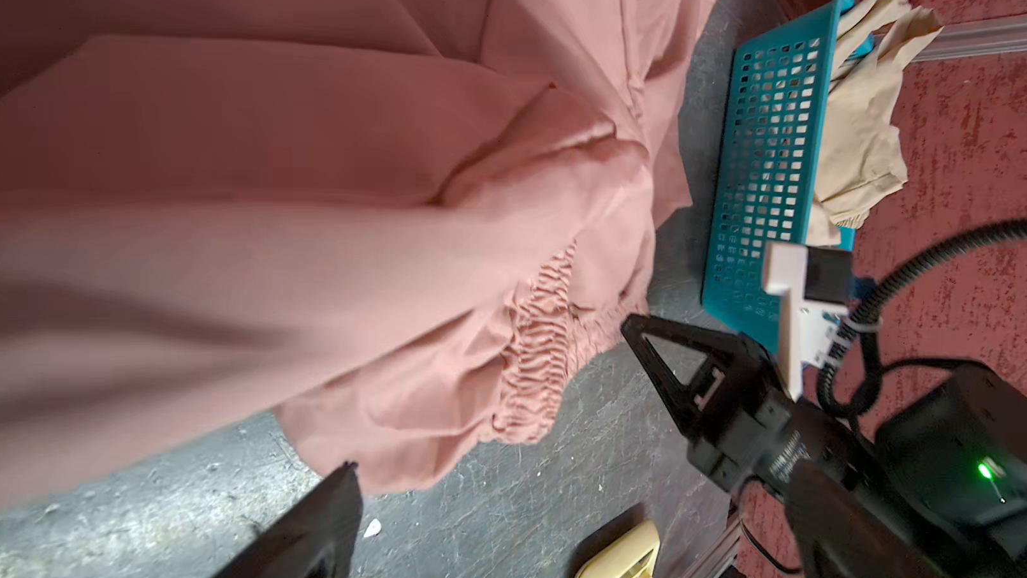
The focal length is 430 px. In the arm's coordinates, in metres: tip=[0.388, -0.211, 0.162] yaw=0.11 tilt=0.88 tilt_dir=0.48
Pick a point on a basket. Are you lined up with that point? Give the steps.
Basket: at (785, 61)
Going straight down, the gripper lands at: (315, 321)
Error right in the picture ≈ 0.411 m
Error up in the picture ≈ 0.154 m
Picture right, in the arm's axes = (cos(yaw), sin(yaw)) = (cos(0.11), sin(0.11)) = (0.994, 0.110)
Picture up, in the arm's axes = (-sin(yaw), cos(yaw)) = (-0.110, 0.994)
Move = error right × picture right + error up × picture up = 0.411 × (0.994, 0.110) + 0.154 × (-0.110, 0.994) = (0.392, 0.198) m
New position = tip + move = (0.388, -0.211) + (0.392, 0.198) = (0.780, -0.013) m
Length of the move = √(0.392² + 0.198²) = 0.439 m
Lined up (within 0.02 m)? 0.439 ≥ 0.02, so no
